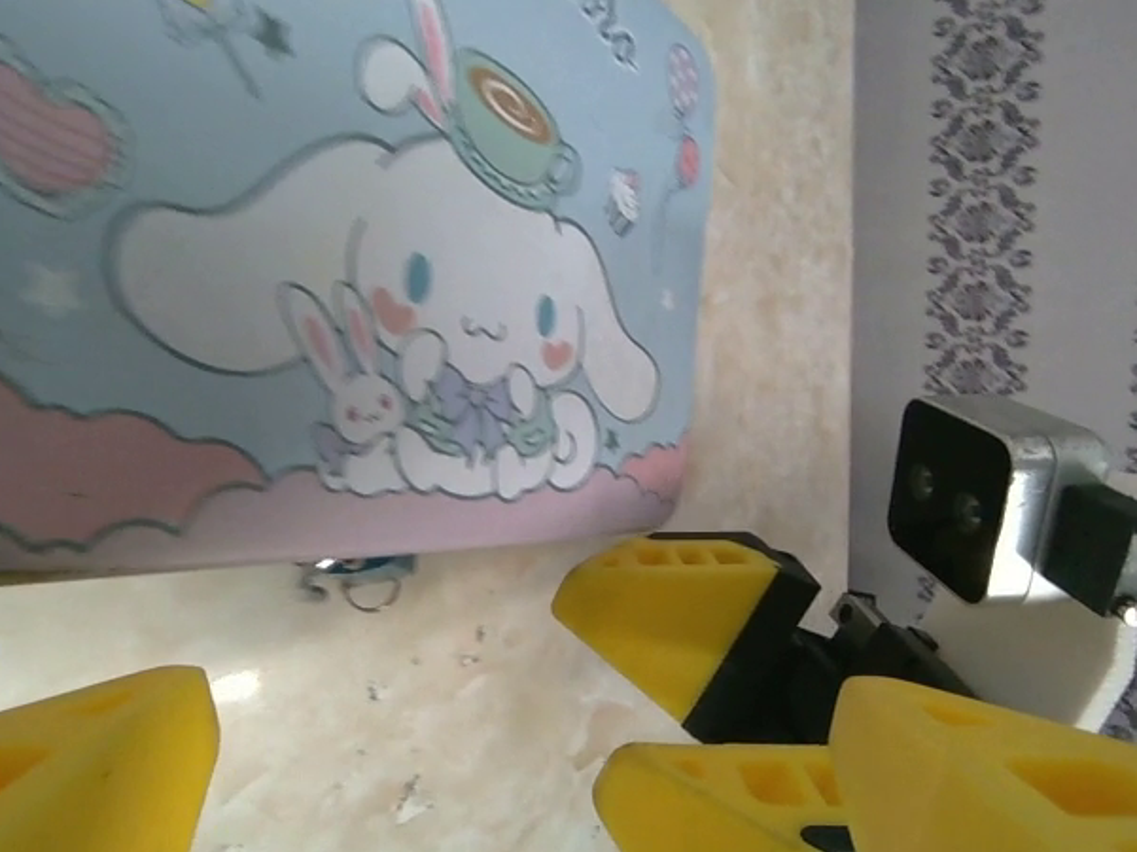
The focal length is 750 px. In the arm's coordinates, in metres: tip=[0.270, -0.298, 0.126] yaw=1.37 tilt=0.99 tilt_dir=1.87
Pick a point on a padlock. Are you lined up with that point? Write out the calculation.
Padlock: pixel (360, 580)
Going straight down, the gripper lands at: (115, 578)
Gap right in the image ≈ 0.067 m
Gap up in the image ≈ -0.012 m
Image right, in the arm's axes = (cos(yaw), sin(yaw)) = (cos(1.37), sin(1.37)) = (0.199, 0.980)
Image up, in the arm's axes = (-sin(yaw), cos(yaw)) = (-0.980, 0.199)
Move = gap right · image right + gap up · image up = 0.067 · (0.199, 0.980) + (-0.012) · (-0.980, 0.199) = (0.025, 0.063) m
New position = tip + move = (0.270, -0.298) + (0.025, 0.063) = (0.295, -0.235) m
Distance to move = √(0.025² + 0.063²) = 0.068 m
Lined up (within 0.02 m)? 0.068 ≥ 0.02, so no
